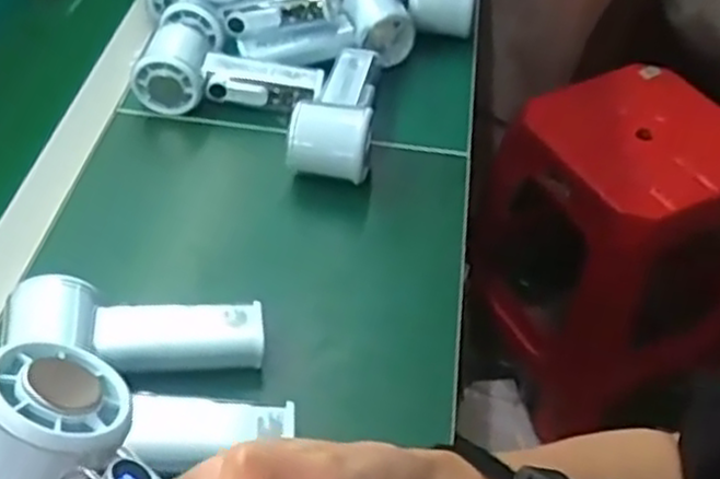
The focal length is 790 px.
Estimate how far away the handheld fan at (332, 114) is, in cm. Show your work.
Edges: (348, 48), (336, 179)
True size ≈ 10.6 cm
Apparent size = √((348 − 336)² + (179 − 48)²) = 132 px
Distance from the camera = focal length × true size ÷ apparent size = 790 × 10.6 ÷ 132 = 63.4 cm
